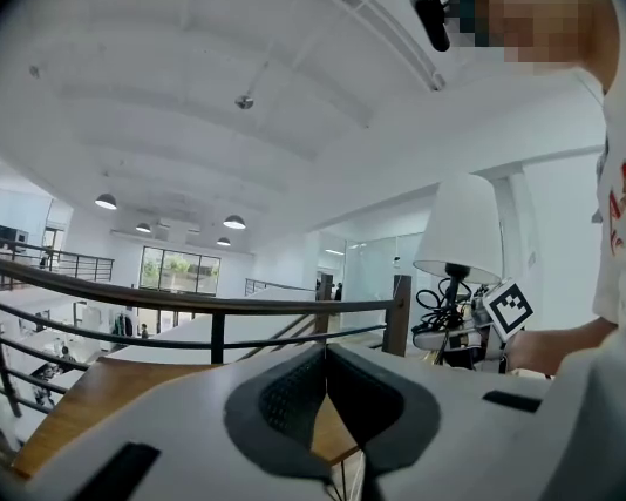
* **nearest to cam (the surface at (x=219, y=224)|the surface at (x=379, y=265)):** surface at (x=379, y=265)
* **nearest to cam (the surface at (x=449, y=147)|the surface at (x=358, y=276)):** surface at (x=449, y=147)
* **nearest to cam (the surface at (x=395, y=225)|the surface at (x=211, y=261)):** surface at (x=395, y=225)
